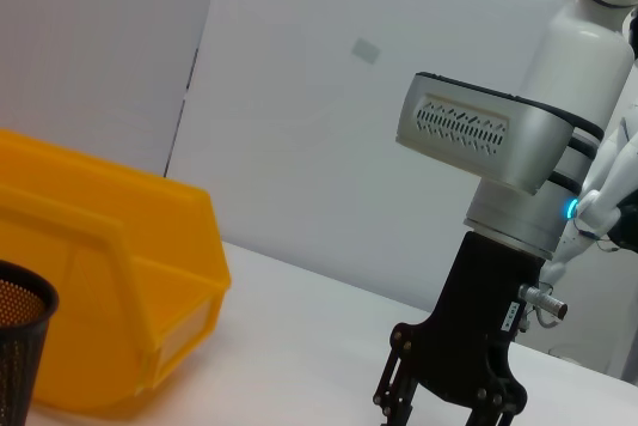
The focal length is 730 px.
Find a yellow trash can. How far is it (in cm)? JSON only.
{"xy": [133, 267], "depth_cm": 41.3}
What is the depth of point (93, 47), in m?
0.87
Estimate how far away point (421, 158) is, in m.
0.84
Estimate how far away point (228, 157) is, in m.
0.87
